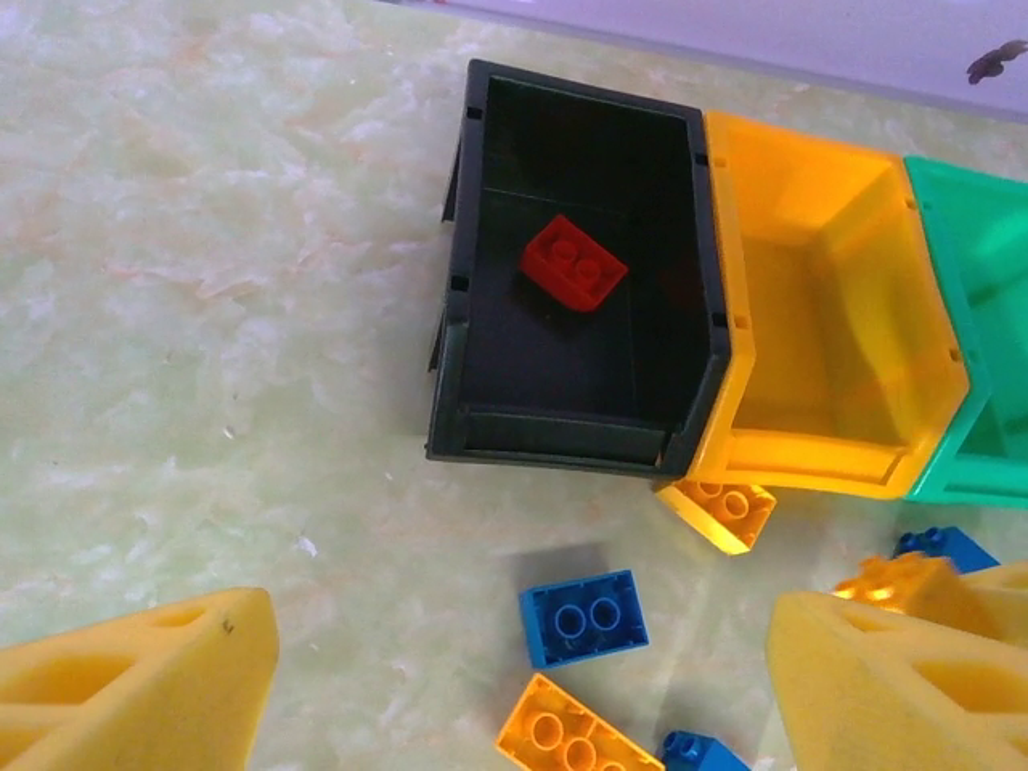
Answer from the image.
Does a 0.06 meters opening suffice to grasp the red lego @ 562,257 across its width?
Yes.

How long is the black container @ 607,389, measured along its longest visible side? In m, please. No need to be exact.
Around 0.18 meters.

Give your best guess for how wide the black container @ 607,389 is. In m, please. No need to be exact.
Around 0.12 meters.

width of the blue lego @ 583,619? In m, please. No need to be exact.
Around 0.03 meters.

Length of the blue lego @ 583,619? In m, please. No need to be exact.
Around 0.05 meters.

